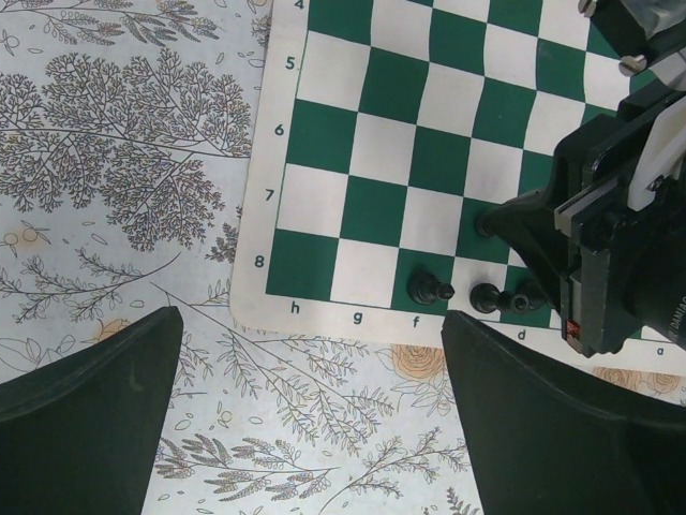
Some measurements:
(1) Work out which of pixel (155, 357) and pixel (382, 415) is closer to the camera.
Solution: It's pixel (155, 357).
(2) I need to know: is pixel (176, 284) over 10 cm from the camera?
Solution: yep
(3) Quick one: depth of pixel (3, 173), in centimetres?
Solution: Somewhere near 22.2 cm.
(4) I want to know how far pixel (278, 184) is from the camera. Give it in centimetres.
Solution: Estimated at 25.8 cm.
